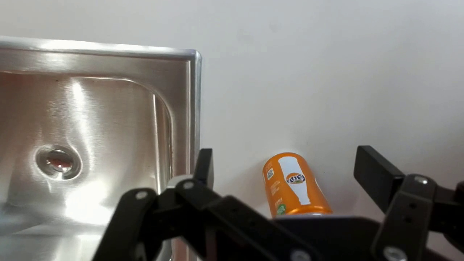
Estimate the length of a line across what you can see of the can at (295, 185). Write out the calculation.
Physical span ≈ 5.3 cm
Edges: (266, 193), (315, 180)
Span in the image = sqrt((315 - 266)^2 + (193 - 180)^2) = 51 px
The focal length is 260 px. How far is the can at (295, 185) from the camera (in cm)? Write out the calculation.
Distance from the camera = focal length * physical span / span in the image = 260 * 5.3 / 51 = 27.0 cm
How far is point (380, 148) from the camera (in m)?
0.320
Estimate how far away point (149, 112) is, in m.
0.381
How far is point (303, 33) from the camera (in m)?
0.262
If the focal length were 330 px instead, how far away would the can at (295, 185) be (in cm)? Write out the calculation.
Distance from the camera = focal length * physical span / span in the image = 330 * 5.3 / 51 = 34.3 cm
